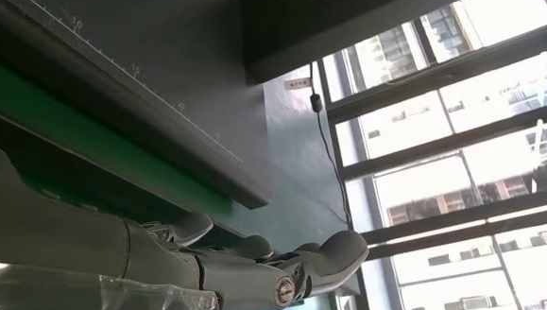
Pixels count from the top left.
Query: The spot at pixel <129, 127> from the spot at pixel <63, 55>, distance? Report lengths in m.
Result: approximately 0.070 meters
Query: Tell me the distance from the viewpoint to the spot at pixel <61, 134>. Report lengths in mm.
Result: approximately 247 millimeters
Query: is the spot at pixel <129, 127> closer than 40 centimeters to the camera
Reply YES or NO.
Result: YES
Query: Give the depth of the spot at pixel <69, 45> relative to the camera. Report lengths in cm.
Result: approximately 23.1 centimeters
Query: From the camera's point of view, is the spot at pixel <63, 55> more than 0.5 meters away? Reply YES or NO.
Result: NO
